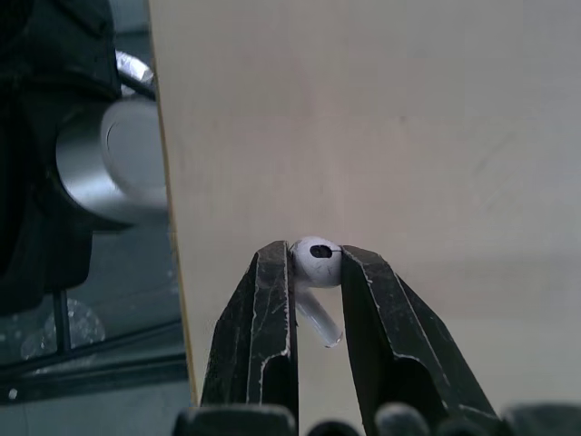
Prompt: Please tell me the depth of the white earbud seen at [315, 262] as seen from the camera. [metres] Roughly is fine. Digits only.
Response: 0.09

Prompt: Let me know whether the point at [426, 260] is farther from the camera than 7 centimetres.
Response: yes

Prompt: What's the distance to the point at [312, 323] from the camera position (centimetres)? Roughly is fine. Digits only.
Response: 10

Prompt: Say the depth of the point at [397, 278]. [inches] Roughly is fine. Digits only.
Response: 3

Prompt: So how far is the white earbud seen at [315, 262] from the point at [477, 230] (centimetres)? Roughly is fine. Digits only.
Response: 5

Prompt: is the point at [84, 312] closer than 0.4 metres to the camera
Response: no

